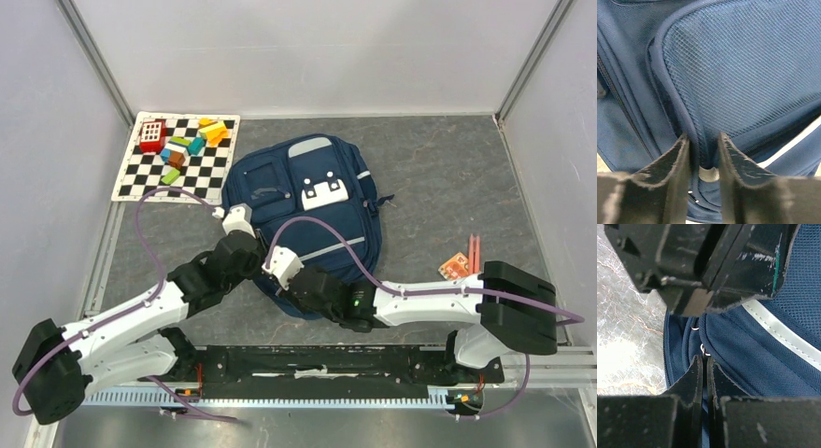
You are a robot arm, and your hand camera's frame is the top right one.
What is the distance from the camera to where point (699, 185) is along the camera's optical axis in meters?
0.143

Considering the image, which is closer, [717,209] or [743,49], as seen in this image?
[743,49]

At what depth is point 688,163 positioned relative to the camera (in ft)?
0.409

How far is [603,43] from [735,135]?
10.4 cm

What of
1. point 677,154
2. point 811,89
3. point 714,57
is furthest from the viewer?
point 811,89

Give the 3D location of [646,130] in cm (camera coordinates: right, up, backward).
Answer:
(-4.5, -1.4, -14.5)

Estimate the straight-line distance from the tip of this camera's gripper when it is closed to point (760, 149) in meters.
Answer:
0.049

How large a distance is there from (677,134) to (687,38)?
6.4 centimetres

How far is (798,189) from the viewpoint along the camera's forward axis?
0.033 meters

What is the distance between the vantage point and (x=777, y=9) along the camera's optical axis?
0.440ft

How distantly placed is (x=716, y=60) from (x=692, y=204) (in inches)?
4.40

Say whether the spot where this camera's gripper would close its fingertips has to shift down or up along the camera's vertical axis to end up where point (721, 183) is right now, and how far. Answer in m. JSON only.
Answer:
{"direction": "down", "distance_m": 0.024}

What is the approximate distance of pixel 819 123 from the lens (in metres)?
0.185

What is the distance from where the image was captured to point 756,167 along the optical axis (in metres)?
0.086

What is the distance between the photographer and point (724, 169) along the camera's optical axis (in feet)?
0.330

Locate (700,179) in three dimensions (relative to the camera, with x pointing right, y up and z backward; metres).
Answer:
(-0.006, -0.047, -0.141)

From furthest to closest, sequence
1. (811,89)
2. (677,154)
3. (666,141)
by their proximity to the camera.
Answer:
1. (811,89)
2. (666,141)
3. (677,154)

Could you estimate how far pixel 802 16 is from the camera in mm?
145

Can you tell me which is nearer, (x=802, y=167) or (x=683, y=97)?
(x=683, y=97)

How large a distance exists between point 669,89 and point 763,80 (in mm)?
69

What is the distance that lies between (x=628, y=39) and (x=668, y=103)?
47 millimetres

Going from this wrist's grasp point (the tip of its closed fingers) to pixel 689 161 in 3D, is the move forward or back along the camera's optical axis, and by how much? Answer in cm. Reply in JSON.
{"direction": "back", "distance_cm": 2.0}

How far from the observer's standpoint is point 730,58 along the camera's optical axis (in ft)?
0.422

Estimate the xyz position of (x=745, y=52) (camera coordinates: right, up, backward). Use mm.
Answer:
(24, 39, -132)

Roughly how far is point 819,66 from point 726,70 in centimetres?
9.3

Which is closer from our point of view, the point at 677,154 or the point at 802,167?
the point at 677,154

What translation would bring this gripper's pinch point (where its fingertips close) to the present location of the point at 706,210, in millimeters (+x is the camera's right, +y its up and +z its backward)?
(0, -65, -22)
